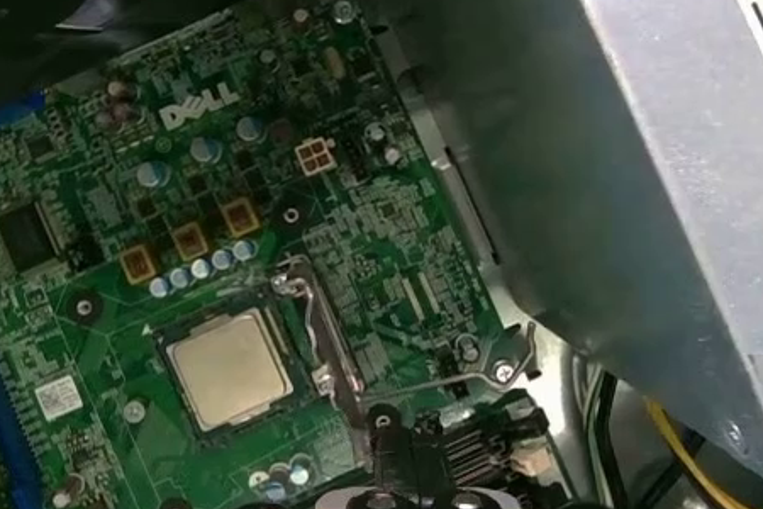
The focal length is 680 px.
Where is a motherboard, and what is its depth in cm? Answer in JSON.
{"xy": [80, 267], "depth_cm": 22.0}
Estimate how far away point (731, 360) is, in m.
0.09
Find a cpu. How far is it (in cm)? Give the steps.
Position in the image: (229, 369)
Endpoints: (209, 321), (251, 417)
Apparent size = √((251 − 209)² + (417 − 321)²) = 105 px
Actual size ≈ 3.4 cm
Distance from the camera = focal length × actual size / apparent size = 680 × 3.4 / 105 = 22.0 cm
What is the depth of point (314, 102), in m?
0.23
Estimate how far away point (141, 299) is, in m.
0.22
